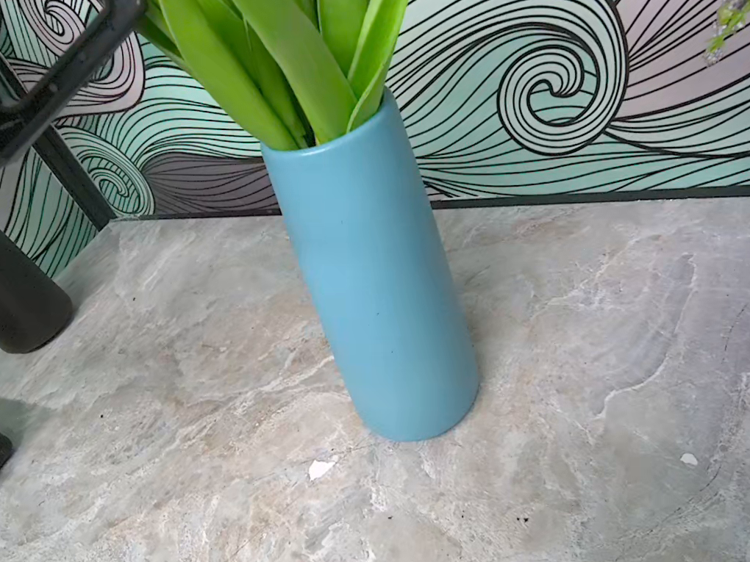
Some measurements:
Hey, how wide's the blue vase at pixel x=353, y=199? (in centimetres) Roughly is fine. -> 8 centimetres
